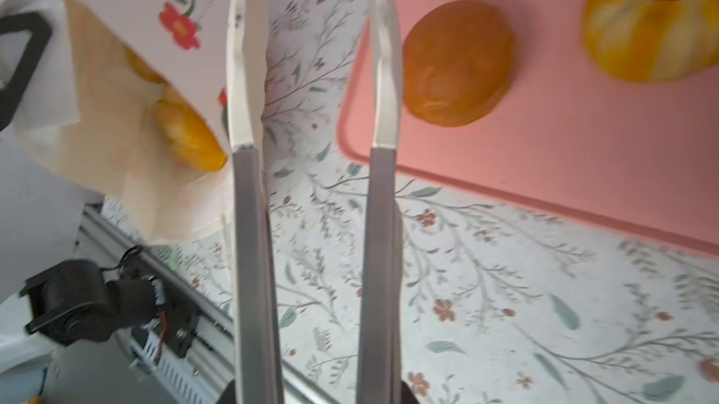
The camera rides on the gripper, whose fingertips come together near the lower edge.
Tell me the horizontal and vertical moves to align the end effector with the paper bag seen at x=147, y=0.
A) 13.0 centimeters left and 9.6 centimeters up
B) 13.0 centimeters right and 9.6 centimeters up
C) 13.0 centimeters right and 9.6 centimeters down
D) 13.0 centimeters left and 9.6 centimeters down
A
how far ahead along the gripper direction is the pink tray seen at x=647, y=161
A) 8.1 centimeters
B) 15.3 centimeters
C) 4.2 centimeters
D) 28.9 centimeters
B
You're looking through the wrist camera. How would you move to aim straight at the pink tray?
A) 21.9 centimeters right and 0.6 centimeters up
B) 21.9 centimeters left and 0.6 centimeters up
A
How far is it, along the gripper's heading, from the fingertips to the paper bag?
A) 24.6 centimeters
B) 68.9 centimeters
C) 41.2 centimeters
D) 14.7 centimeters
A
